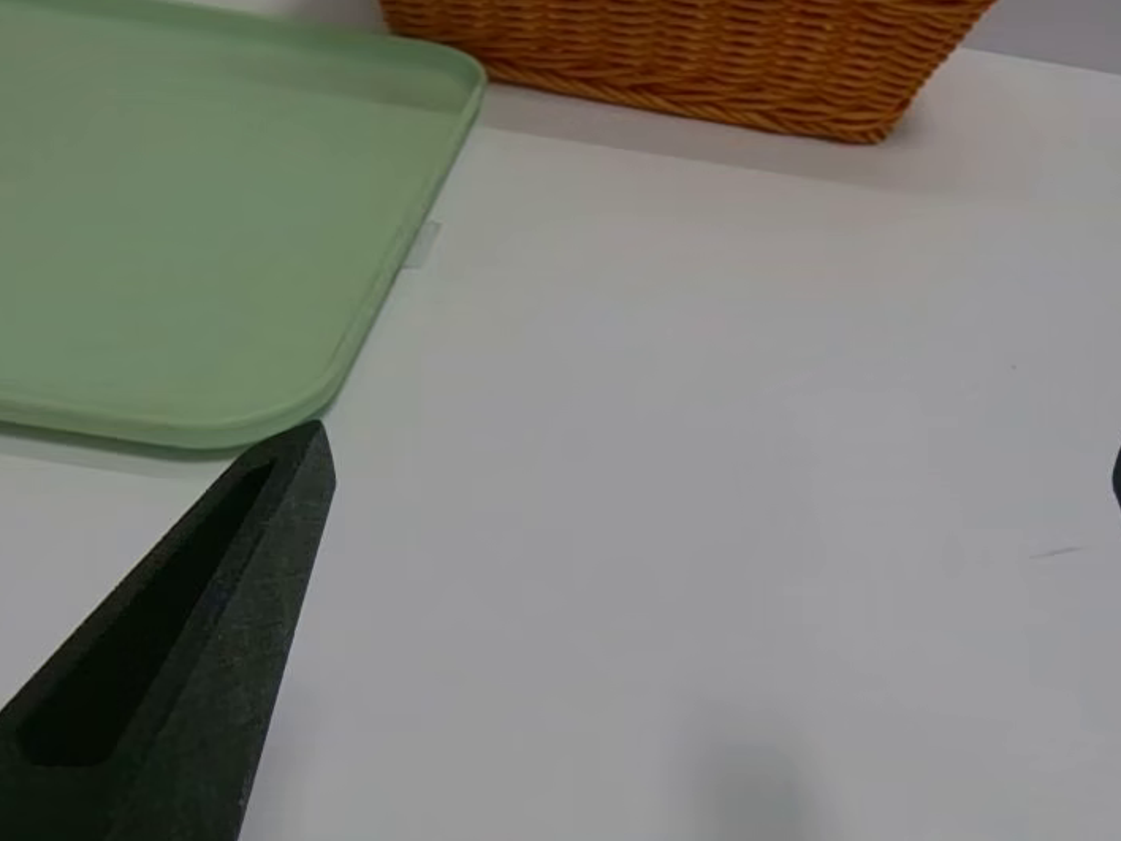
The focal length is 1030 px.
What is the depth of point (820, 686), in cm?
23.2
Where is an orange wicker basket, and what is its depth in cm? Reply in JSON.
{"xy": [775, 26], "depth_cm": 41.0}
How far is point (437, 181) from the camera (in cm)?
37.2
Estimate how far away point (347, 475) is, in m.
0.26
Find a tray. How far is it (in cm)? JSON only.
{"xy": [35, 203], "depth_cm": 33.3}
